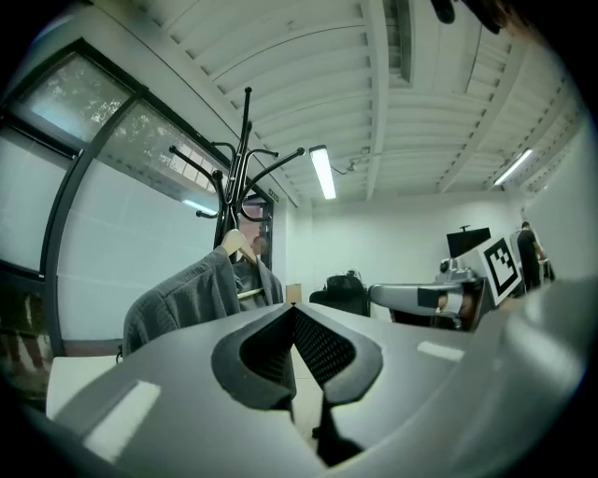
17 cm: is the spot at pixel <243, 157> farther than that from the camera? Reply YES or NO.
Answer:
YES
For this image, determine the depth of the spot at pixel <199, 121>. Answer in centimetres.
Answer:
It's about 108 cm away.
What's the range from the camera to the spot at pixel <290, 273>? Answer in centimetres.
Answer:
Depth: 246 cm.
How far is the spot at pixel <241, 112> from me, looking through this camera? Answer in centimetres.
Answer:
That's 126 cm.
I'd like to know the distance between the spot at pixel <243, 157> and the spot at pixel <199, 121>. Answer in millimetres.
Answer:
It's about 1483 mm.
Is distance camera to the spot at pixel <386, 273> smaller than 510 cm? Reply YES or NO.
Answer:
YES
